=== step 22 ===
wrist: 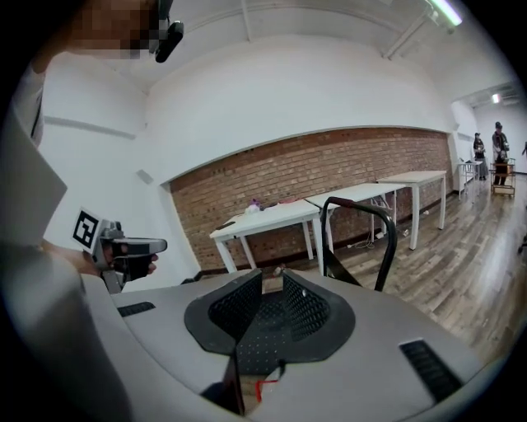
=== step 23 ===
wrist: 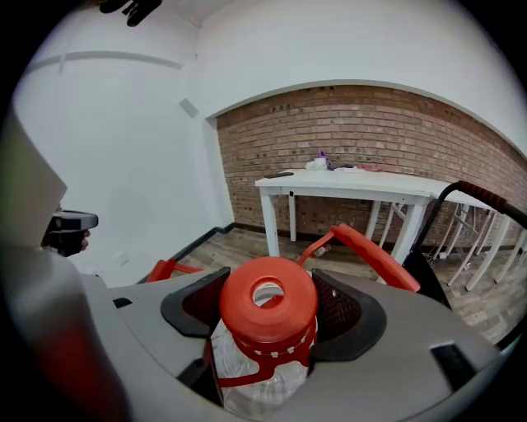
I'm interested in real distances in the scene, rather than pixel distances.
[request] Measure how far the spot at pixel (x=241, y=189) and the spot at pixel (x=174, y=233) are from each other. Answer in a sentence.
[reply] The distance is about 2.9 ft.
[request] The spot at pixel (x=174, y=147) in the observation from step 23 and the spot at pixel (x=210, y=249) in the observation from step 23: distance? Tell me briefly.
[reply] 3.8 ft or so.
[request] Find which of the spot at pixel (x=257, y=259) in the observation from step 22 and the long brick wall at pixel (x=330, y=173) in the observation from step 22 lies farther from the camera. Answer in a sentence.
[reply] I'd go with the spot at pixel (x=257, y=259) in the observation from step 22.
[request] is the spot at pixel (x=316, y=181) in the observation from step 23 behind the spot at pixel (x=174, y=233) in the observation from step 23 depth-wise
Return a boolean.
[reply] false
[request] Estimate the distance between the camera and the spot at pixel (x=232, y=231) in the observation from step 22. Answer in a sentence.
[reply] It's 2.8 ft away.
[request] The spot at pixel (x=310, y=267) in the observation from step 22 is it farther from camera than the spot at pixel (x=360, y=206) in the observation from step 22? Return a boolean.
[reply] true
